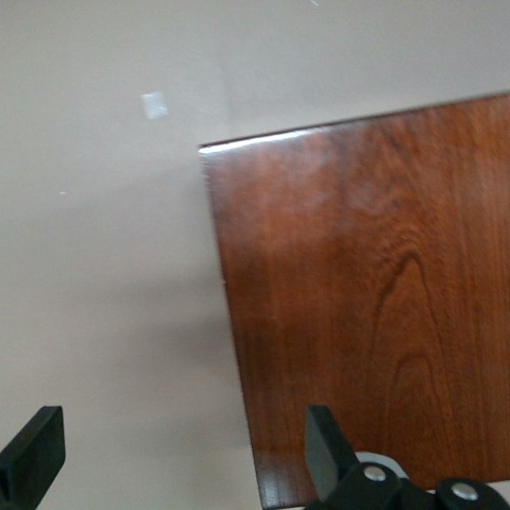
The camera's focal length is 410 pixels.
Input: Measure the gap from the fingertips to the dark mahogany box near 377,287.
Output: 23.9 cm.
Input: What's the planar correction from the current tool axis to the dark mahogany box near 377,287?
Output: 15.1 cm right, 2.3 cm up.
